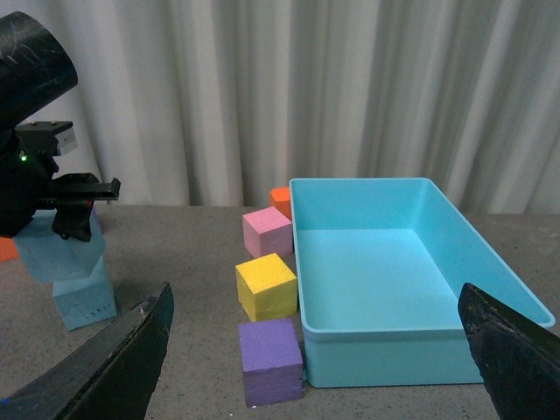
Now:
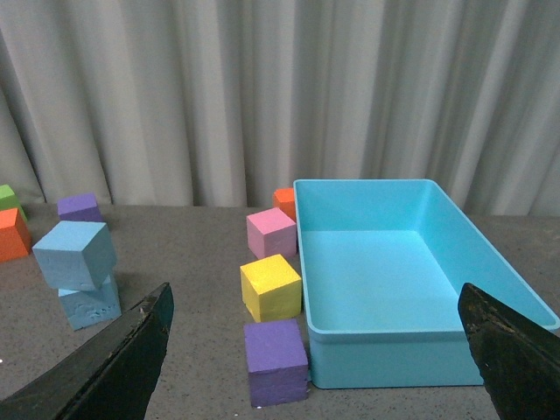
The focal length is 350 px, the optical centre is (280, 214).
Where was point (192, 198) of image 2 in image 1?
[188, 197]
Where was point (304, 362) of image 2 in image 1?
[299, 361]
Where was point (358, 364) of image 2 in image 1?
[353, 363]
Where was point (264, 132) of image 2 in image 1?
[260, 131]
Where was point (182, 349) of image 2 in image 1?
[177, 349]
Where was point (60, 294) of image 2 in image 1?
[55, 294]
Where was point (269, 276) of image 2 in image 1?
[264, 276]
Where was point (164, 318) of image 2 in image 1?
on the gripper
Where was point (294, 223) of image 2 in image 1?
[290, 222]
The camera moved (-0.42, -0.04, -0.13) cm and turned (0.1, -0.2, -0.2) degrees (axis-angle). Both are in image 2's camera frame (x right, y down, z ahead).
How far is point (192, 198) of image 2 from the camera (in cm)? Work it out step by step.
Match in image 1: (188, 197)
Lens distortion: small
Without the rotation = (188, 197) rotated by (-0.1, 0.2, 0.2) degrees = (189, 197)
Shift in x = 189 - 192 = -3 px, too small to triangulate
Depth ≈ 73.9 cm
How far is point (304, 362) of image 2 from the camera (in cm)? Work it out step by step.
Match in image 1: (299, 361)
Lens distortion: small
Without the rotation = (299, 361) rotated by (-0.1, 0.2, 0.2) degrees = (300, 362)
Shift in x = 300 - 304 = -4 px, too small to triangulate
Depth ≈ 33.6 cm
